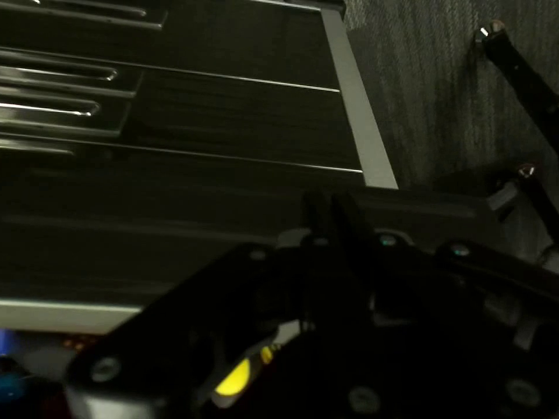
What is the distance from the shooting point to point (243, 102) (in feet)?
1.715

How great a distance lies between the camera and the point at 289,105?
0.537 metres

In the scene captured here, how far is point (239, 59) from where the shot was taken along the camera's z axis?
61.0 centimetres

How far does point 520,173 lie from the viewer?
5.276 ft

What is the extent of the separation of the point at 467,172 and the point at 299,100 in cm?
128.3

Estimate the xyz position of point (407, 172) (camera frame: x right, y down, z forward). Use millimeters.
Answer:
(485, -141, 1630)

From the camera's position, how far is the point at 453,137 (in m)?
1.535

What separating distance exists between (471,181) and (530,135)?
9.93 inches

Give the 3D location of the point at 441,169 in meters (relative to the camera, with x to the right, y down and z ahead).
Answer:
(0.612, -0.153, 1.624)

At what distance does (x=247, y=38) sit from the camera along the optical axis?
2.211ft

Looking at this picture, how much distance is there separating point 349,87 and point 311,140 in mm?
161

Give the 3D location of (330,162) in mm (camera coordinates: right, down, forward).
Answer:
(55, -51, 460)

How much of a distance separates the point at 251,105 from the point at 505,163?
1.400 metres

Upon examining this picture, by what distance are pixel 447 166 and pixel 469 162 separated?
7.7 centimetres

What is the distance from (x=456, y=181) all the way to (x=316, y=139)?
133.5 cm

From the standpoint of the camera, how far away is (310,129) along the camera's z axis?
0.503 metres

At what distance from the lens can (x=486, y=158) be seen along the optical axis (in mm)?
1595

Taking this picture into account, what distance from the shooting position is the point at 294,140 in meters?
0.481
